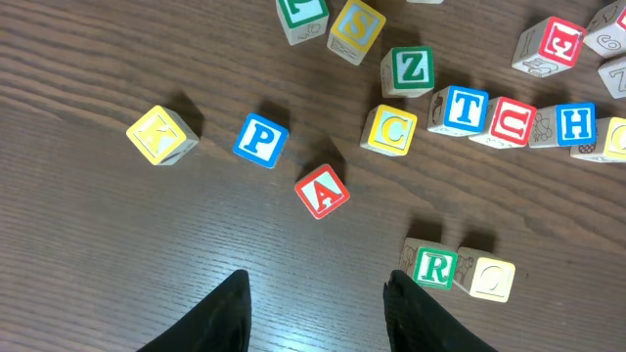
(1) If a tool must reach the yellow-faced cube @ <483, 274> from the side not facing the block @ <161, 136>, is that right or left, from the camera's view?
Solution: right
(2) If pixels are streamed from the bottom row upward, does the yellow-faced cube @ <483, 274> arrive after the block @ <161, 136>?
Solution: no
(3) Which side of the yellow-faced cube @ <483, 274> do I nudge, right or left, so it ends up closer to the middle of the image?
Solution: right
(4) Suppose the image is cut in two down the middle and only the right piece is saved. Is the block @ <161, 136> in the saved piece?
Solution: no
